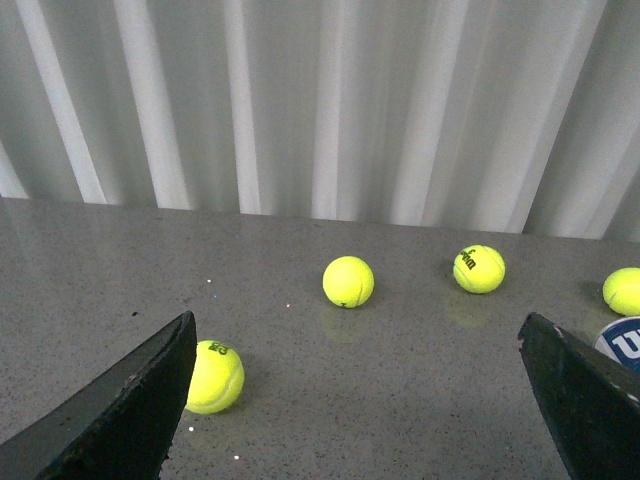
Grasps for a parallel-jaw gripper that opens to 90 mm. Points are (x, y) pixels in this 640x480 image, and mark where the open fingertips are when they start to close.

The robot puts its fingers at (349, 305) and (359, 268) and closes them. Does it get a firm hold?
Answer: Yes

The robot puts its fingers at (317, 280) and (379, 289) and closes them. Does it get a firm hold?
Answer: Yes

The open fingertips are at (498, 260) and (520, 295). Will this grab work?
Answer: No

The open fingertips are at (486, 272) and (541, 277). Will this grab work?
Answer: No

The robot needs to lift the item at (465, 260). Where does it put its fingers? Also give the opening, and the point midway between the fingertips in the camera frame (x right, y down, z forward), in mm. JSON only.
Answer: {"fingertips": [[446, 267], [511, 277]], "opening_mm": 89, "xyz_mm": [227, 38, 569]}

